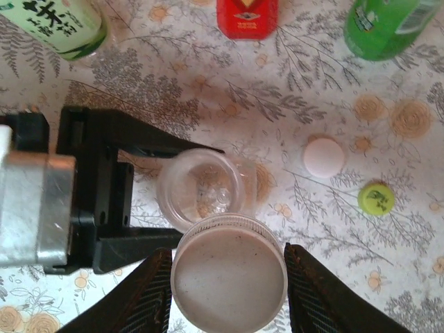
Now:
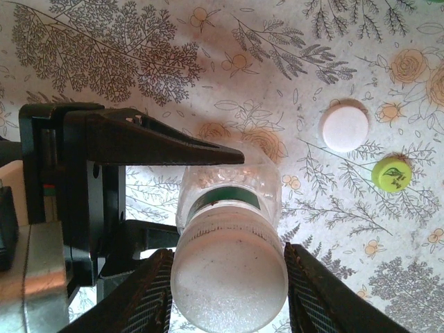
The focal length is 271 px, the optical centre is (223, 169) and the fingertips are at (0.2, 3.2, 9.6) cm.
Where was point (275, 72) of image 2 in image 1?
[260, 117]
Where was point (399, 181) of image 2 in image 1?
[383, 203]
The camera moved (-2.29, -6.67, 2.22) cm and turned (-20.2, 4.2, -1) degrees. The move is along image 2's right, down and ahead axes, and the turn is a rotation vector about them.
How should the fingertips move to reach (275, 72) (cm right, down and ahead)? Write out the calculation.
Match in image 1: (260, 117)
Lens distortion: small
With the camera's turn undone = (260, 117) rotated by (20.2, -4.2, 1) degrees = (246, 7)
Disparity in y = 7 - 72 = -65 px
Pixels from centre = 7 - 169 = -162 px
Depth = (focal length * move down - pixels from centre * move ahead) / disparity = (271 * (-6.67) - (-162) * 2.22) / (-65) = (-1807.57 - (-359.64)) / (-65) = -1447.93 / (-65) = 22.3 cm
Right of the camera = (x - centre x) * depth / focal length = (275 - 223) * 22.3 / 271 = 4.3 cm
Down from the camera = (y - centre y) * depth / focal length = (72 - 169) * 22.3 / 271 = -8.0 cm
From the fingertips = (right, down, depth) - fingertips = (4.3, -8.0, 22.3) - (0.2, 3.2, 9.6) = (4.1, -11.2, 12.7) cm
Between the fingers? no
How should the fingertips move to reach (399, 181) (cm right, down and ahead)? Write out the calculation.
Match in image 1: (383, 203)
Lens distortion: small
With the camera's turn undone = (383, 203) rotated by (20.2, -4.2, 1) degrees = (360, 109)
Disparity in y = 109 - 181 = -72 px
Pixels from centre = 109 - 169 = -60 px
Depth = (focal length * move down - pixels from centre * move ahead) / disparity = (271 * (-6.67) - (-60) * 2.22) / (-72) = (-1807.57 - (-133.2)) / (-72) = -1674.37 / (-72) = 23.3 cm
Right of the camera: about 15.3 cm
Down from the camera: about 1.1 cm
From the fingertips = (right, down, depth) - fingertips = (15.3, 1.1, 23.3) - (0.2, 3.2, 9.6) = (15.1, -2.1, 13.7) cm
Between the fingers? no
